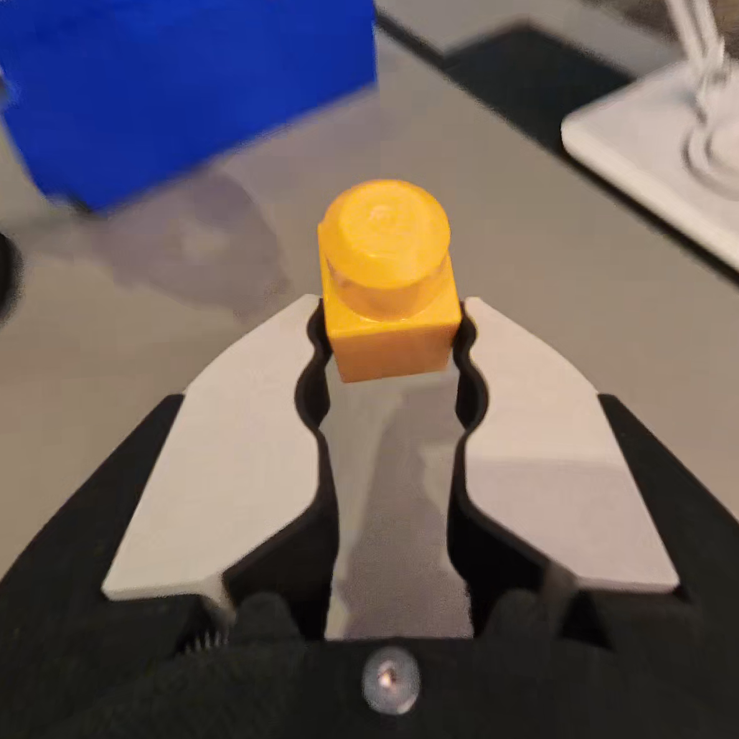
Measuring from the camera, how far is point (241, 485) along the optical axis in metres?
0.08

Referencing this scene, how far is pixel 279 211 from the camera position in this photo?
1.211 feet

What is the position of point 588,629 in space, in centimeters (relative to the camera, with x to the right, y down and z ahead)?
(2.7, 3.2, 6.3)

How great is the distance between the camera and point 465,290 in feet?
0.99

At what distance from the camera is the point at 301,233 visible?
1.158ft

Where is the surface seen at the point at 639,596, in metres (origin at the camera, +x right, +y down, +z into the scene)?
(0.034, 0.028, 0.062)

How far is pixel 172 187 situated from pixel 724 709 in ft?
1.45

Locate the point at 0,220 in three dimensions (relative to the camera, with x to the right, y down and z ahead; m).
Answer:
(-0.299, -0.124, 0.420)

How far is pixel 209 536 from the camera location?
0.07 metres

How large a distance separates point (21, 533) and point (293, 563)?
26.2cm

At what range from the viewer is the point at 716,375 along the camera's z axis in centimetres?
24.7

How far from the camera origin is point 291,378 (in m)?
0.10

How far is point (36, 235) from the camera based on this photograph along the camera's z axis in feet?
1.32

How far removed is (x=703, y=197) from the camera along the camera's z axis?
303 mm

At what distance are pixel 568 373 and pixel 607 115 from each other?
35.6 centimetres
